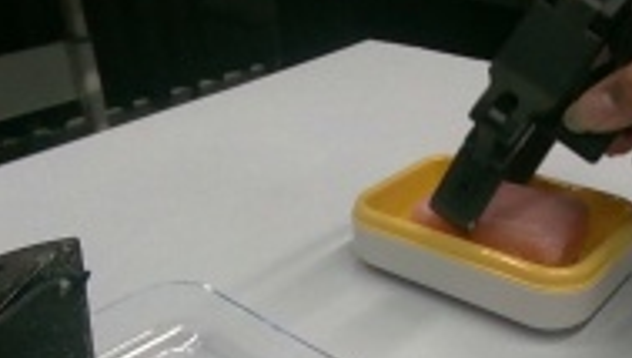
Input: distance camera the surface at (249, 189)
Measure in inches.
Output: ~18.9 inches.
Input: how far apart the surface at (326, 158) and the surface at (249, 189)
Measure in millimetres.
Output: ~67 millimetres.
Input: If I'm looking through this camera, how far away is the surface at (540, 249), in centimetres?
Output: ~31.7 centimetres.
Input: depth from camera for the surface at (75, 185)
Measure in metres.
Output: ~0.504 metres.
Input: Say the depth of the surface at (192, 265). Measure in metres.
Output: ~0.395 metres.
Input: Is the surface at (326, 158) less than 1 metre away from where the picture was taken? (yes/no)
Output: Yes.
